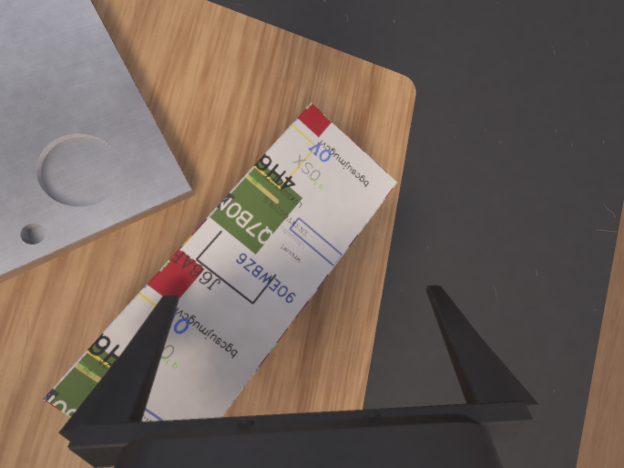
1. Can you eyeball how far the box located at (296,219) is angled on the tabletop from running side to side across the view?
Approx. 51°.
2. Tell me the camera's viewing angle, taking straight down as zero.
Approx. 15°.
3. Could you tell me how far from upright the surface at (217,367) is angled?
Approx. 90°.
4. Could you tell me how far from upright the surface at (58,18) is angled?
Approx. 90°.
